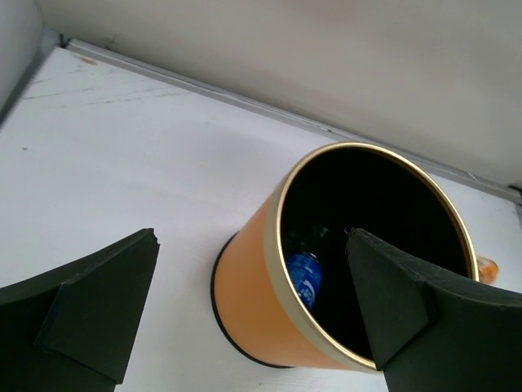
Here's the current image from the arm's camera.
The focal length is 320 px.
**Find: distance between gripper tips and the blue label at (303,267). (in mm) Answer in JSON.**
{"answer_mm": 288}

